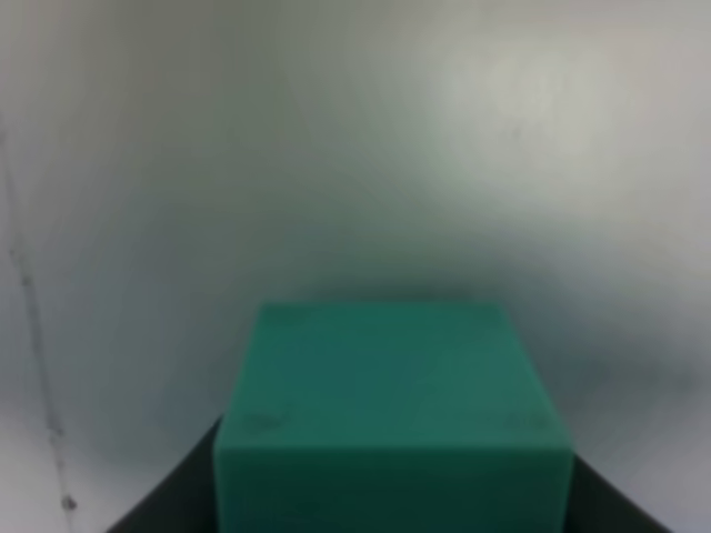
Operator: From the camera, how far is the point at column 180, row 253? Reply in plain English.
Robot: The estimated depth of the point at column 180, row 253 from the camera is 11.6 cm.
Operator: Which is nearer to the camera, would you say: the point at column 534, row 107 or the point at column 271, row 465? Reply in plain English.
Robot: Of the point at column 534, row 107 and the point at column 271, row 465, the shallower in depth is the point at column 271, row 465.
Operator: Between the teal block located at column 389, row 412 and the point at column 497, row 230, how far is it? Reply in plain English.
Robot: A string stretched from the point at column 497, row 230 to the teal block located at column 389, row 412 would measure 4.0 cm.
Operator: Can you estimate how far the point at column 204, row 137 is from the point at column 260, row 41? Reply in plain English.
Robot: The distance from the point at column 260, row 41 to the point at column 204, row 137 is 1.8 cm.
